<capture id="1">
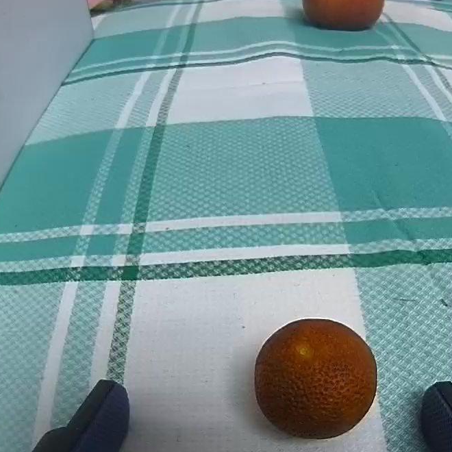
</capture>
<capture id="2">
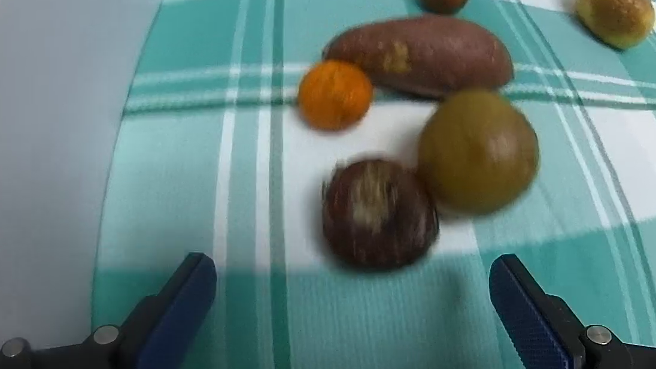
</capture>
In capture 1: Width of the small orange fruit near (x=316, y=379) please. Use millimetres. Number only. 30
